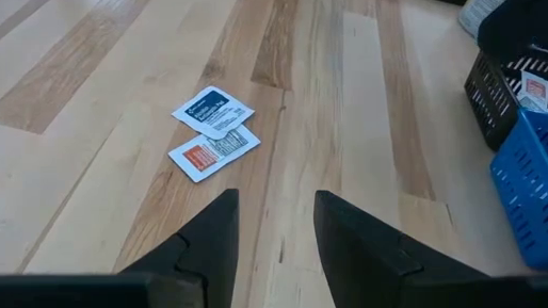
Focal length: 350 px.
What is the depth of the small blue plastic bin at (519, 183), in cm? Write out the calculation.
Physical span ≈ 11.3 cm
Opposite edges: (537, 113), (537, 269)
Span in the image = 269 - 113 = 156 px
Depth = focal length × physical span / span in the image = 350 × 11.3 / 156 = 25.4 cm
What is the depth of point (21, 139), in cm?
24.0
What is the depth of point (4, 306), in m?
0.035
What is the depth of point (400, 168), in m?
0.276
